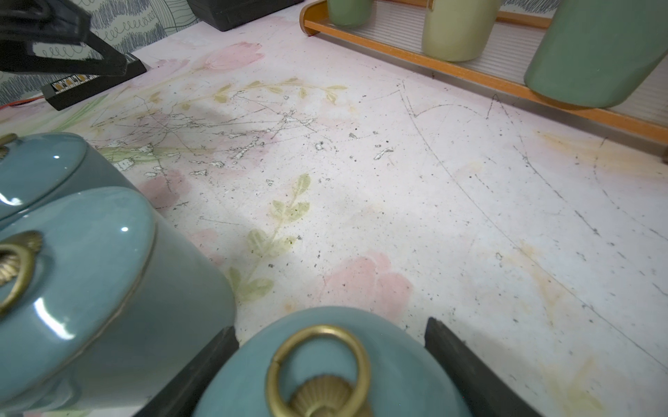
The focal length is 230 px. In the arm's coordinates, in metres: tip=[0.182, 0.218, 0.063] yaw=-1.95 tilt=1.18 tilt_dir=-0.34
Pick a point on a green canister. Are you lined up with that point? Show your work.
Green canister: at (604, 45)
Going straight down, the gripper lands at: (340, 361)
Error right in the image ≈ 0.204 m
Error up in the image ≈ 0.173 m
Image right, in the arm's axes = (cos(yaw), sin(yaw)) = (cos(-1.95), sin(-1.95)) = (-0.370, -0.929)
Image up, in the arm's axes = (-sin(yaw), cos(yaw)) = (0.929, -0.370)
Move = error right × image right + error up × image up = 0.204 × (-0.370, -0.929) + 0.173 × (0.929, -0.370) = (0.085, -0.254) m
Target = tip + move = (0.182, 0.218) + (0.085, -0.254) = (0.267, -0.036) m
Length of the move = √(0.085² + (-0.254)²) = 0.268 m
Lined up (within 0.02 m)? 0.268 ≥ 0.02, so no
